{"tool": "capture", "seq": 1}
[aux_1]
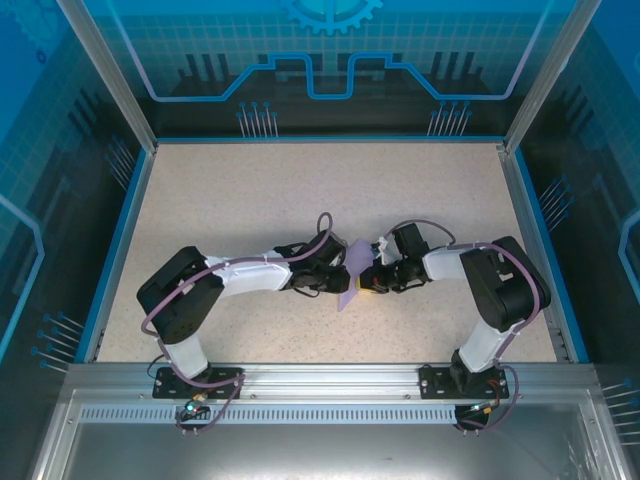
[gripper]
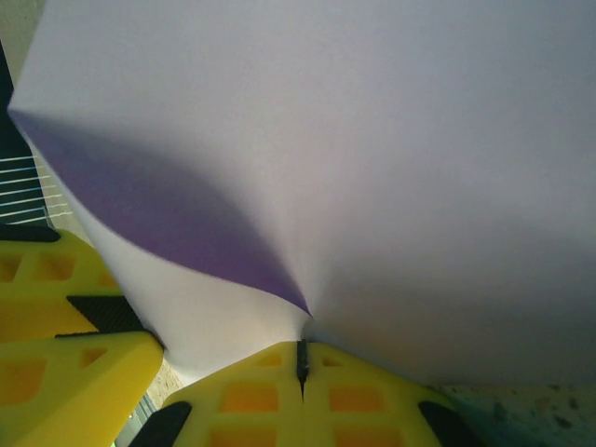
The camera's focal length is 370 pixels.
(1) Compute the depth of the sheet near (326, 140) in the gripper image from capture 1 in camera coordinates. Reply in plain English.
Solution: The camera is separated from the sheet near (326, 140) in the gripper image from capture 1 by 2.5 in.
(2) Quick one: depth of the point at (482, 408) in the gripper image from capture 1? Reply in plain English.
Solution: The point at (482, 408) in the gripper image from capture 1 appears at a camera distance of 2.4 in.
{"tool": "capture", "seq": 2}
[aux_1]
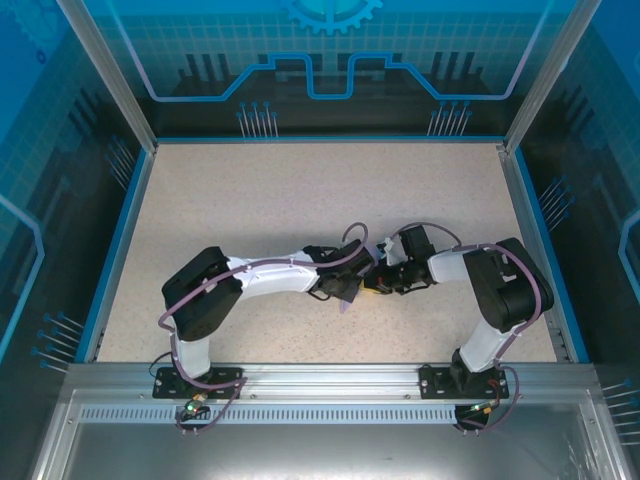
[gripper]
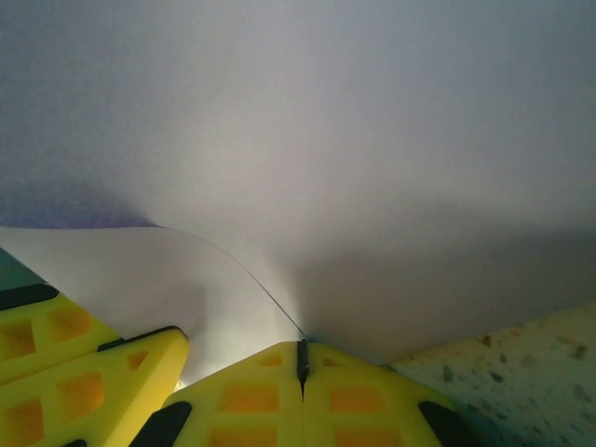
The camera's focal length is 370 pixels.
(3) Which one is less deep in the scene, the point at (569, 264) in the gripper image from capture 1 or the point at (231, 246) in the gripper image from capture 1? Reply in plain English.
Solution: Depth-wise, of the point at (569, 264) in the gripper image from capture 1 and the point at (231, 246) in the gripper image from capture 1, the nearer is the point at (569, 264) in the gripper image from capture 1.
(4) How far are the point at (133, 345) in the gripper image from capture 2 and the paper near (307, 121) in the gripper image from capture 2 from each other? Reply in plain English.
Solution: The distance from the point at (133, 345) in the gripper image from capture 2 to the paper near (307, 121) in the gripper image from capture 2 is 3.1 in.
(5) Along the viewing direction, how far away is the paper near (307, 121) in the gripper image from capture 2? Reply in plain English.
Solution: Seen from the camera, the paper near (307, 121) in the gripper image from capture 2 lies at a depth of 2.5 in.
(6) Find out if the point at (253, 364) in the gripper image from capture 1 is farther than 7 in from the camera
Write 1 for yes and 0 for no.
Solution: 0
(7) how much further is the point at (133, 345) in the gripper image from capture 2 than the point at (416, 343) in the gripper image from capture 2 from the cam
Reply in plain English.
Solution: Subtracting the depth of the point at (416, 343) in the gripper image from capture 2 from that of the point at (133, 345) in the gripper image from capture 2 gives 1.4 in.
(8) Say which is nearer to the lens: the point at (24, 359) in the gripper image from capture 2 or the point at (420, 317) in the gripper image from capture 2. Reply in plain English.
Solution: Checking the point at (24, 359) in the gripper image from capture 2 against the point at (420, 317) in the gripper image from capture 2, the one with less depth is the point at (420, 317) in the gripper image from capture 2.
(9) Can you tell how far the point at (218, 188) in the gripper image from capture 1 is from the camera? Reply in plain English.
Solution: As far as I can tell, the point at (218, 188) in the gripper image from capture 1 is 3.3 in from the camera.
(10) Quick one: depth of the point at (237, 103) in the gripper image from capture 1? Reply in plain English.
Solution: Seen from the camera, the point at (237, 103) in the gripper image from capture 1 lies at a depth of 2.9 in.
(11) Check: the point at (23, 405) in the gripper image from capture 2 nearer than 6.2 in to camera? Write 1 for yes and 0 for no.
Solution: 1
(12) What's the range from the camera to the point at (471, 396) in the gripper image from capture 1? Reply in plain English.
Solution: From where the picture was taken, the point at (471, 396) in the gripper image from capture 1 is about 2.4 in away.
